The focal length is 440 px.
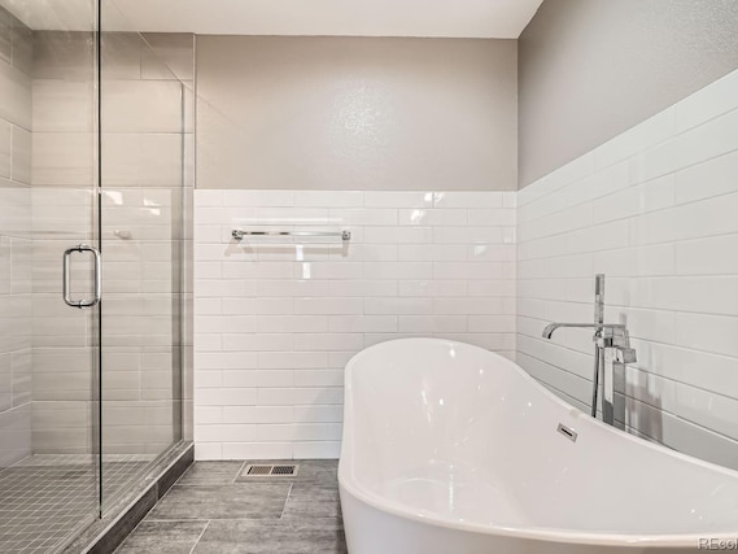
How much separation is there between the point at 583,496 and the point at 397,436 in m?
0.93

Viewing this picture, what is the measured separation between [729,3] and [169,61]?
8.46 feet

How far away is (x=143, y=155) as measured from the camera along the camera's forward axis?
2.25m

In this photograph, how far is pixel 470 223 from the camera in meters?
2.65

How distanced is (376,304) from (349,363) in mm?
548

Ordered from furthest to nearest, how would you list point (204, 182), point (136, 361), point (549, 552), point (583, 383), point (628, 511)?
point (204, 182) > point (136, 361) > point (583, 383) > point (628, 511) > point (549, 552)

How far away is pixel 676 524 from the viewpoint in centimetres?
103

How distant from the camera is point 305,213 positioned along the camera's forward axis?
8.55 feet

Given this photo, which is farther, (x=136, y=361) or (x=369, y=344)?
(x=369, y=344)

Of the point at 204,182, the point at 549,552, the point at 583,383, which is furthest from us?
the point at 204,182

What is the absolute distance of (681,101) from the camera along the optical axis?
1.33 m

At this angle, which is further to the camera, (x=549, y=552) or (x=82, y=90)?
(x=82, y=90)

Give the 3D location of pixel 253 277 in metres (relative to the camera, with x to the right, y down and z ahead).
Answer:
(-0.68, 0.00, 2.59)

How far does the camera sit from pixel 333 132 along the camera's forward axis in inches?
103

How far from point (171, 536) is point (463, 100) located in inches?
105

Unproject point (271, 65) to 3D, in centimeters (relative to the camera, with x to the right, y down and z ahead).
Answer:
(-58, -125, 261)

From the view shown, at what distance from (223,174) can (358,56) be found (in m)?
1.06

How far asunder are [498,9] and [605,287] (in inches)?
63.4

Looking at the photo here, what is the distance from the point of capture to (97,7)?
196cm

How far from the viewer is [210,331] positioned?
2.58 meters

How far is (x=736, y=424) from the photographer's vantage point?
1.13m

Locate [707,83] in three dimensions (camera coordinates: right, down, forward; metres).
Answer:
(0.94, -0.53, 1.23)

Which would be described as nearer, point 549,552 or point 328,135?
point 549,552
